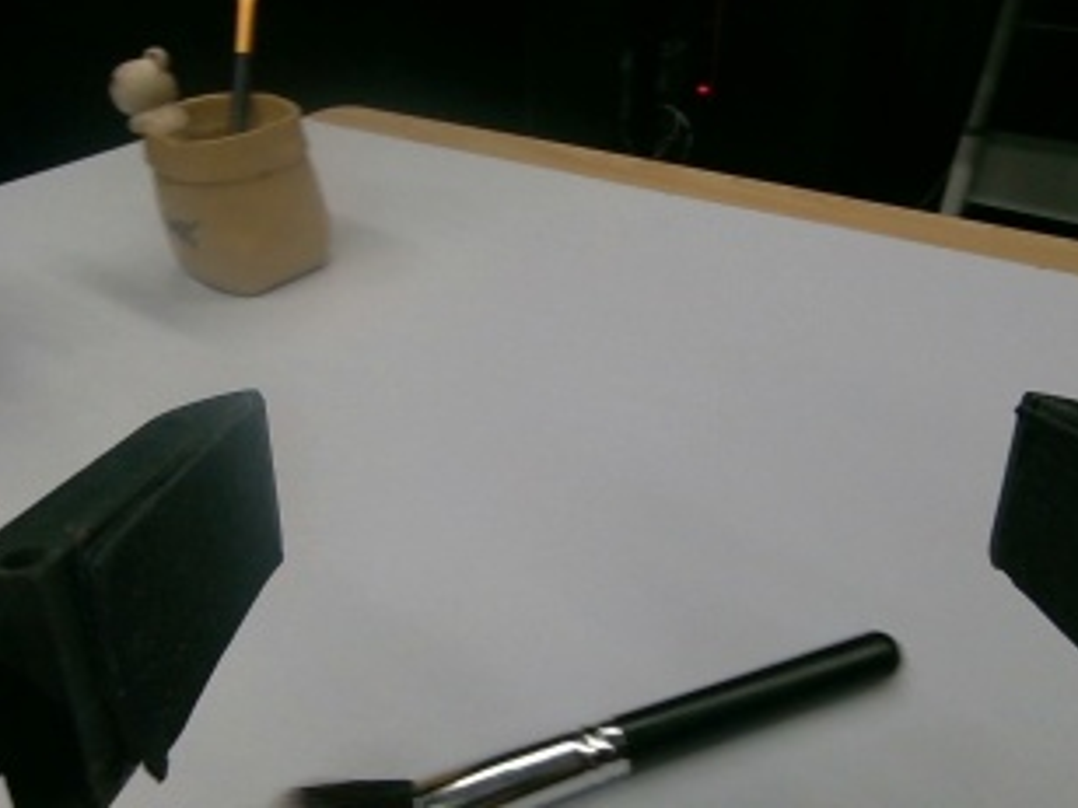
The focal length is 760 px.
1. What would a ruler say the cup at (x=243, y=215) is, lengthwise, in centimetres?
10.1 cm.
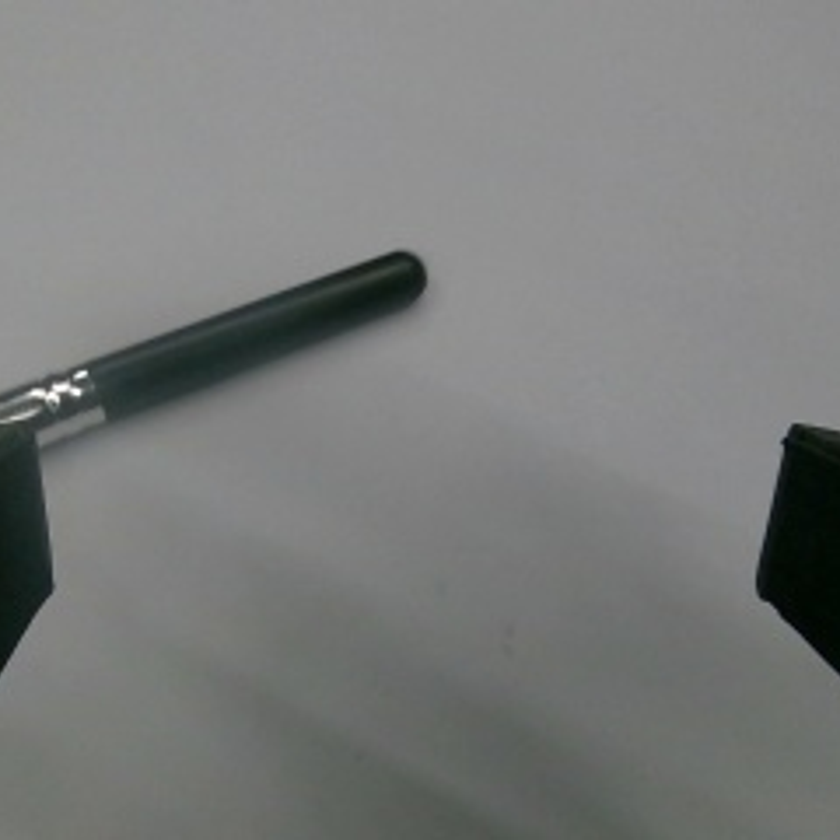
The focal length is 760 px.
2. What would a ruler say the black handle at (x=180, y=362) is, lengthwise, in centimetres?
7.0 cm.
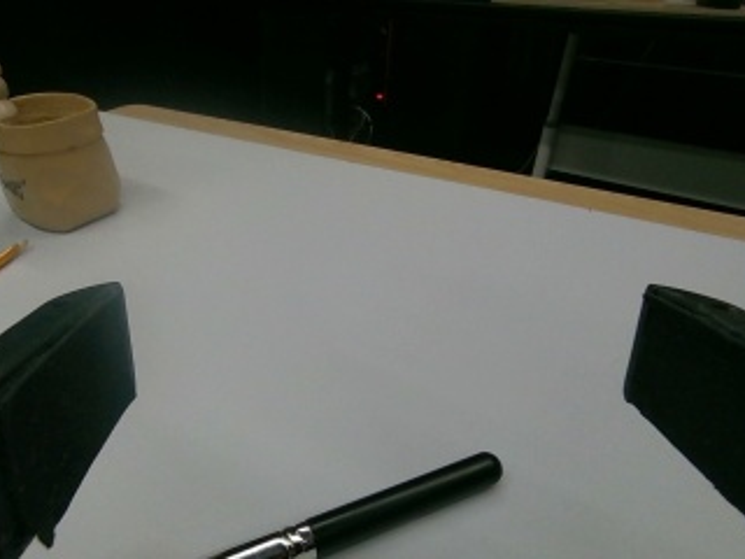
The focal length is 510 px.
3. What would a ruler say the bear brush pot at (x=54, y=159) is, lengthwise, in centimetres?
10.2 cm.
